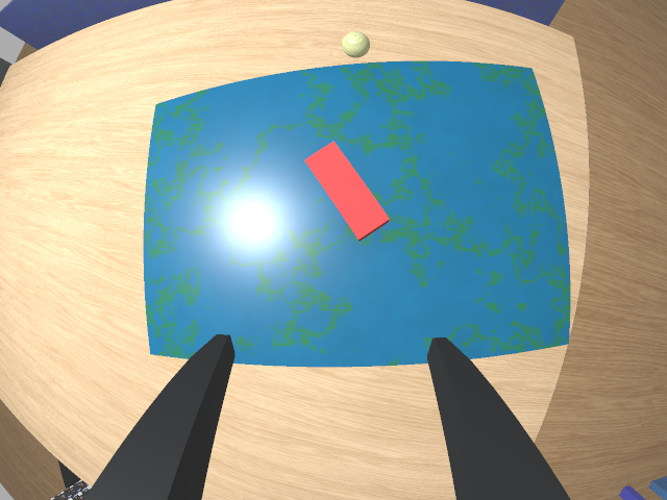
**Question:** In the direction the gripper is pointing, how far off is the ball at (355,44)?
a. 35.6 centimetres
b. 9.8 centimetres
c. 18.7 centimetres
d. 5.1 centimetres
**Answer:** a.

**Question:** Let me know the depth of the block at (347,191).
a. 57.7 centimetres
b. 22.1 centimetres
c. 35.7 centimetres
d. 13.7 centimetres
**Answer:** c.

**Question:** In 3D, how far are the fingertips from the spot at pixel (269,240)?
a. 28.5 centimetres
b. 19.2 centimetres
**Answer:** a.

**Question:** the move, not forward, that aims the claw at the ball at (355,44)?
a. 2.9 centimetres to the right / 16.4 centimetres up
b. 2.9 centimetres to the left / 16.4 centimetres down
c. 2.9 centimetres to the left / 16.4 centimetres up
d. 2.9 centimetres to the right / 16.4 centimetres down
**Answer:** a.

**Question:** What move in the plane at right angles to the fingers makes the tool tip face the spot at pixel (427,478) head-on?
a. 13.4 centimetres to the right / 35.6 centimetres up
b. 13.4 centimetres to the left / 35.6 centimetres down
c. 13.4 centimetres to the right / 35.6 centimetres down
d. 13.4 centimetres to the left / 35.6 centimetres up
**Answer:** c.

**Question:** Do we move right or left to line up with the block at (347,191)?
a. right
b. left
**Answer:** a.

**Question:** my fingertips and the spot at pixel (392,478), less than 74 centimetres apart?
a. No
b. Yes
**Answer:** b.

